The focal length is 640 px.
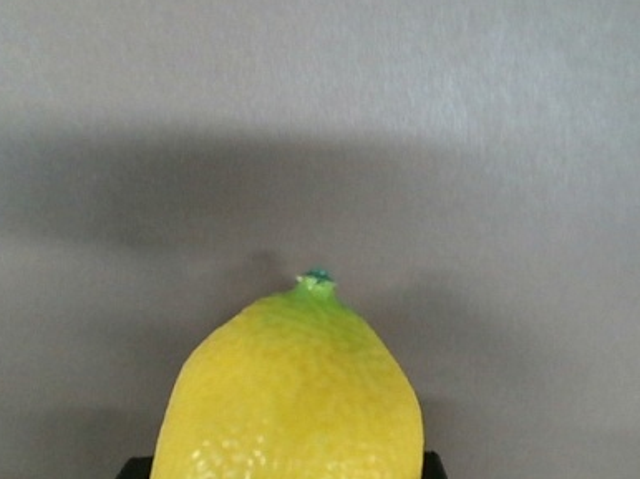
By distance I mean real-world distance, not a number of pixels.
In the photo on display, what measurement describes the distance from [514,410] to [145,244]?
11.6 centimetres

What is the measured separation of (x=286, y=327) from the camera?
0.138 meters

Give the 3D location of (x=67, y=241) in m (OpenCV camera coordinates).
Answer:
(-0.072, 0.000, 0.183)

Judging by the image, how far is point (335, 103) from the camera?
0.174 m

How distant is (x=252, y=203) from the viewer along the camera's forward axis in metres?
0.179

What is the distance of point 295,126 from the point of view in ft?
0.574

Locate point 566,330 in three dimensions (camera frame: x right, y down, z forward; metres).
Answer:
(0.070, 0.026, 0.180)

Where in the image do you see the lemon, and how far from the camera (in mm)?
(289, 476), 117 mm

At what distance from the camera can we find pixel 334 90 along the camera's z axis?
0.568 ft

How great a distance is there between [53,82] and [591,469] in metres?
0.189

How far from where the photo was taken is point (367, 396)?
0.426 feet

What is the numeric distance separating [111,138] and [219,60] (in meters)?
0.037

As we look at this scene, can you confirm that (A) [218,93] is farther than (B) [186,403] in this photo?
Yes

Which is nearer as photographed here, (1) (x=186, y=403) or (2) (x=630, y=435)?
(1) (x=186, y=403)

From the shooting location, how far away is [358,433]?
0.124m

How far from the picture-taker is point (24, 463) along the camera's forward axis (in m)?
0.194

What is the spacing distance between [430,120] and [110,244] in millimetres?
96
